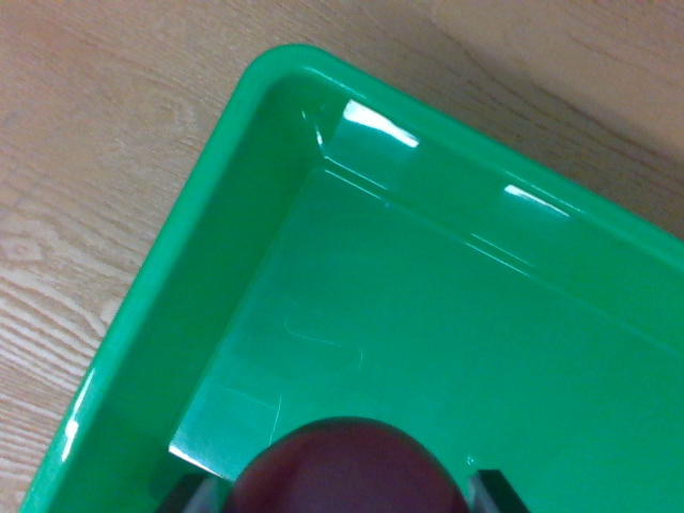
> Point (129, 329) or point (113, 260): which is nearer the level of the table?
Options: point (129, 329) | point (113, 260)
point (113, 260)
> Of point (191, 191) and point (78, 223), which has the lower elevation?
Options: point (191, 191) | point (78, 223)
point (78, 223)
